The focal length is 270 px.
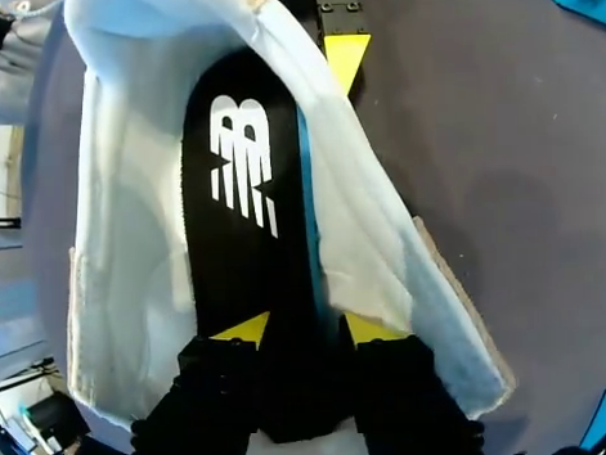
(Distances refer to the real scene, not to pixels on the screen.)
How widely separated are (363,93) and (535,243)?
0.464 feet

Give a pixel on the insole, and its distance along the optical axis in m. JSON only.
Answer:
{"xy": [245, 167], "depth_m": 0.104}

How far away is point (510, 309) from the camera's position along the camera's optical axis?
0.13m

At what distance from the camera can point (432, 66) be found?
5.02 inches

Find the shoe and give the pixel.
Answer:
(138, 221)

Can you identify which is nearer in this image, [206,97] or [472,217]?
[206,97]

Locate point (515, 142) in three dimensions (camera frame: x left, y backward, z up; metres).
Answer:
(-0.129, -0.122, 0.051)

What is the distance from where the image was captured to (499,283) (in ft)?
0.42

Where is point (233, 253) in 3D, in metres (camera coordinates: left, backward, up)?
(0.029, -0.110, -0.011)

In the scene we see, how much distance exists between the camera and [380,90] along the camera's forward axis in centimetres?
13.4

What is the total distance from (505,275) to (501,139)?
3.22 inches

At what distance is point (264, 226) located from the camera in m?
0.10

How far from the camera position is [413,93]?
0.13 metres

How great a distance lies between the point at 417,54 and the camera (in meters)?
0.13

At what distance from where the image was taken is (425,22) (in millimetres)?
125

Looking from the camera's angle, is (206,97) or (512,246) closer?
(206,97)

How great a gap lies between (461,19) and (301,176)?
6.50 inches

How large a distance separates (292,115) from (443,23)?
0.444 ft
